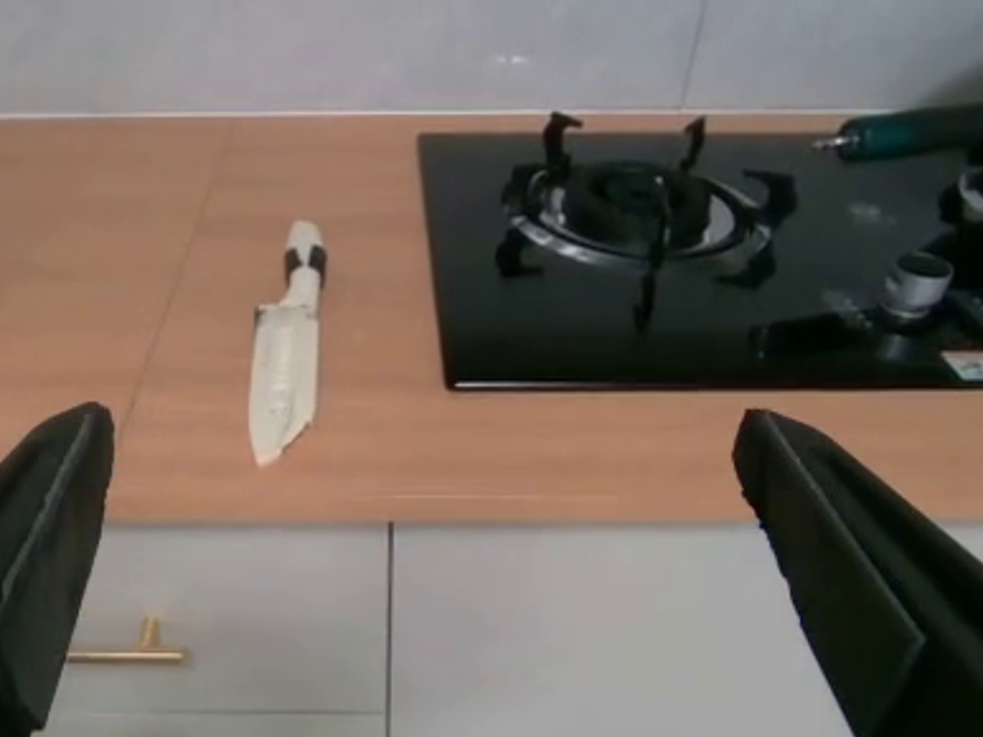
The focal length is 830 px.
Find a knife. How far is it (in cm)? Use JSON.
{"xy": [285, 321], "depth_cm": 51.5}
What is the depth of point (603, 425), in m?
0.454
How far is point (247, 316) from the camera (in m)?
0.546
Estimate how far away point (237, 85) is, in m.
0.827
